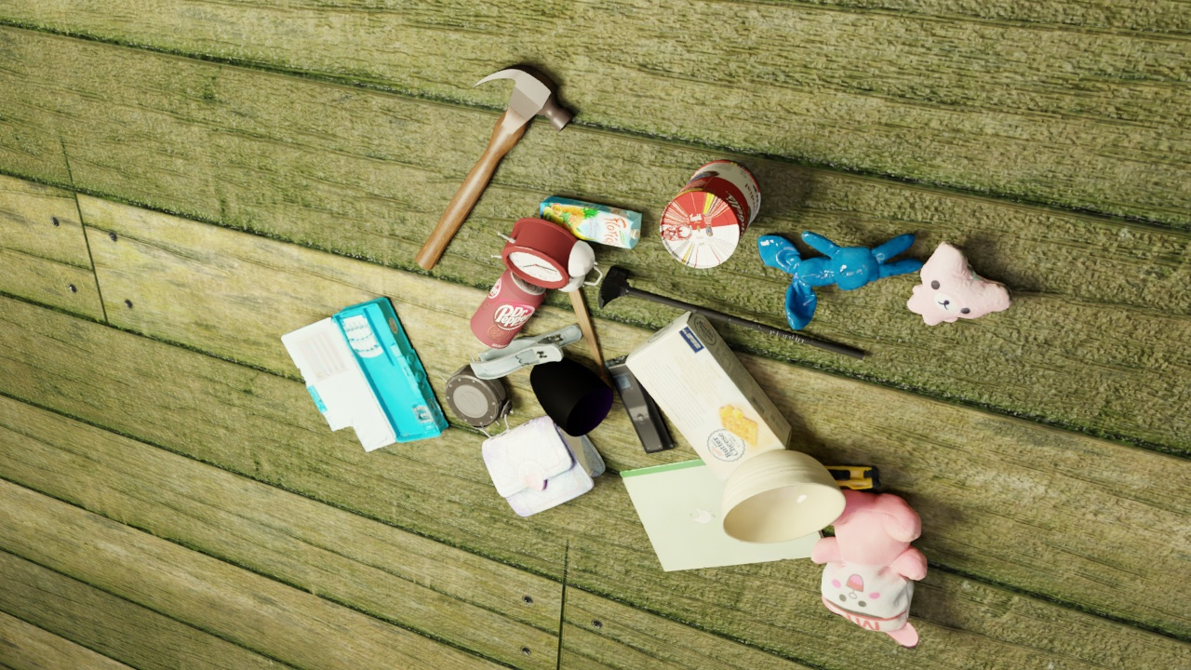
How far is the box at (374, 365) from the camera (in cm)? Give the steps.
Edge pixels: (345, 307), (413, 441)
Physical size across the line of sight ≈ 22.9 cm
Size in pixels = √((413 − 345)² + (441 − 307)²) = 150 px
Focal length ≈ 850 px
Depth = focal length × physical size ÷ size in pixels = 850 × 22.9 ÷ 150 = 129.8 cm
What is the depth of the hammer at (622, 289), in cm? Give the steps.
Edge pixels: (598, 300), (864, 352)
Physical size across the line of sight ≈ 32.7 cm
Size in pixels = √((864 − 598)² + (352 − 300)²) = 271 px
Depth = focal length × physical size ÷ size in pixels = 850 × 32.7 ÷ 271 = 102.6 cm
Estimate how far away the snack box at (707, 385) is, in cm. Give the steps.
Edge pixels: (657, 330), (755, 454)
Physical size across the line of sight ≈ 20.1 cm
Size in pixels = √((755 − 657)² + (454 − 330)²) = 158 px
Depth = focal length × physical size ÷ size in pixels = 850 × 20.1 ÷ 158 = 108.1 cm
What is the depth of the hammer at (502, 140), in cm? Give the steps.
Edge pixels: (563, 107), (417, 264)
Physical size across the line of sight ≈ 27.2 cm
Size in pixels = √((563 − 417)² + (264 − 107)²) = 214 px
Depth = focal length × physical size ÷ size in pixels = 850 × 27.2 ÷ 214 = 108.0 cm
